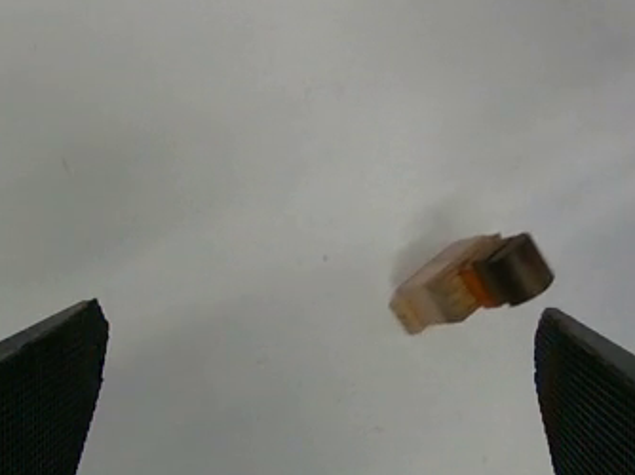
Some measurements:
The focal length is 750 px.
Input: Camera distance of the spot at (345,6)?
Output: roughly 0.513 m
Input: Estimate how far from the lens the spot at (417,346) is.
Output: roughly 0.496 m
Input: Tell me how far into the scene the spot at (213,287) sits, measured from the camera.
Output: roughly 0.437 m
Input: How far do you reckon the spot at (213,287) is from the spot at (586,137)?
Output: roughly 0.348 m
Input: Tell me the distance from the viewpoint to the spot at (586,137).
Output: roughly 0.606 m
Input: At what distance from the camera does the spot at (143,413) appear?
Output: roughly 0.408 m
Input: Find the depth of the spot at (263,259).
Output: roughly 0.454 m
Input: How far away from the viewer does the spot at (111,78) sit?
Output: roughly 0.429 m
